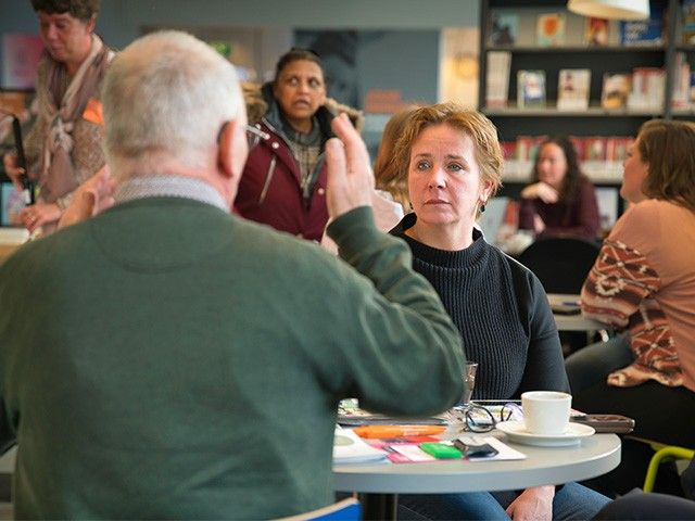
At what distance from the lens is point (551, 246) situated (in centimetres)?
540

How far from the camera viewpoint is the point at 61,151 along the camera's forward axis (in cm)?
392

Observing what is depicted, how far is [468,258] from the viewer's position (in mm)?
2656

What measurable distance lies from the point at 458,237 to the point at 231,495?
55.6 inches

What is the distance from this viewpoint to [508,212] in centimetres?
812

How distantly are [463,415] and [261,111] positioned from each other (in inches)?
114

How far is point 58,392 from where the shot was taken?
137 cm

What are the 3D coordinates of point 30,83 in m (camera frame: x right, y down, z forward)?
(-2.92, -1.64, 10.81)

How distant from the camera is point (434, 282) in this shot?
2.63 metres

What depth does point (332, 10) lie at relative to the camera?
1055 centimetres

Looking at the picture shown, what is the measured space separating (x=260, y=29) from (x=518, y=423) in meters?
8.95

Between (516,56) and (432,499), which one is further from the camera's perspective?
(516,56)

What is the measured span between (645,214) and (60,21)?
78.1 inches

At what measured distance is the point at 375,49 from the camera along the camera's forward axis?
1061cm

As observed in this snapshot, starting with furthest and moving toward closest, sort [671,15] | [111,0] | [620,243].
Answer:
[111,0] > [671,15] > [620,243]

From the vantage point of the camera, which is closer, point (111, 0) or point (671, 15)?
point (671, 15)

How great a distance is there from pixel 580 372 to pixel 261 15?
280 inches

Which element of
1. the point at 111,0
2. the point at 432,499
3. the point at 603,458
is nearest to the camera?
the point at 603,458

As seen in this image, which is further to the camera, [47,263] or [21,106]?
[21,106]

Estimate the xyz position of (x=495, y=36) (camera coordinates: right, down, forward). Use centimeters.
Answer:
(106, -161, 841)

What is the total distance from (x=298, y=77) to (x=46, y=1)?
55.9 inches

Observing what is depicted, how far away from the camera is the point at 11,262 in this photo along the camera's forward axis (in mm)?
1466

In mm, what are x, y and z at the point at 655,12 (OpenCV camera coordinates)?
(2150, -1733, 8195)
